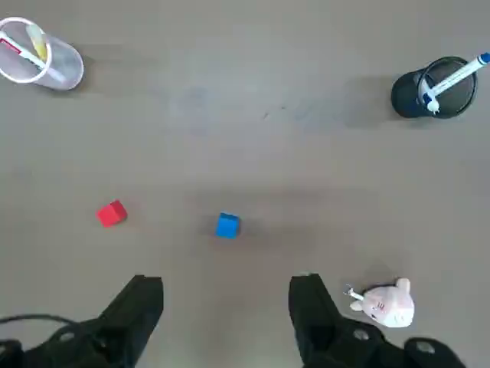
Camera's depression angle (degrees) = 80
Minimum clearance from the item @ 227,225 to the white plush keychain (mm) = 250
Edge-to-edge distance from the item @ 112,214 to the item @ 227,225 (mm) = 170
